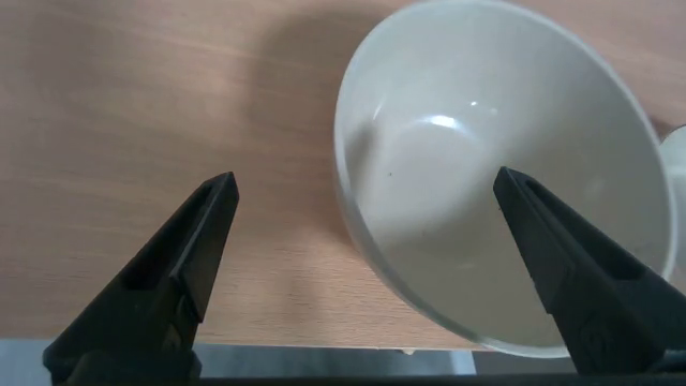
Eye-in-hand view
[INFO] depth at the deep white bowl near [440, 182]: 16.9 centimeters.
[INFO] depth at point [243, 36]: 17.0 centimeters.
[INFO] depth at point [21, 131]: 13.0 centimeters.
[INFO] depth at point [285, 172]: 15.3 centimeters.
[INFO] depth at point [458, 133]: 17.8 centimeters.
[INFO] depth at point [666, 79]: 25.9 centimeters.
